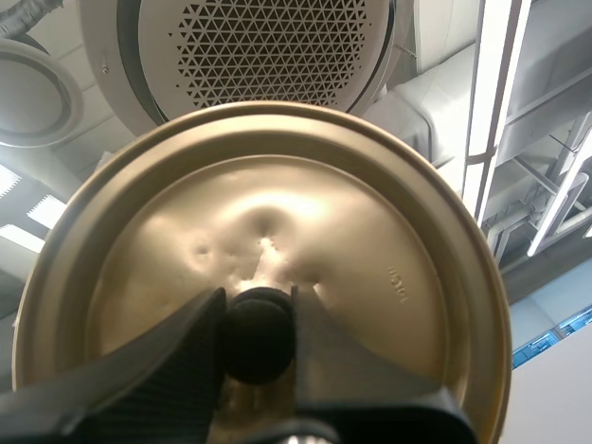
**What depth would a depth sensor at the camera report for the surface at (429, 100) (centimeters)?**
189 cm

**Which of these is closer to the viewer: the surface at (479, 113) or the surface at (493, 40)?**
the surface at (493, 40)

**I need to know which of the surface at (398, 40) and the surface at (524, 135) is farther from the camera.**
the surface at (524, 135)

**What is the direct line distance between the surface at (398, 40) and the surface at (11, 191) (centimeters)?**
127 cm

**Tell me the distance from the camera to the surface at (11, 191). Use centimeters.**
105 cm

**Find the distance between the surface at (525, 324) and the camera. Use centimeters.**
455 cm

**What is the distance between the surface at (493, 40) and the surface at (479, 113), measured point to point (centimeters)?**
35 cm

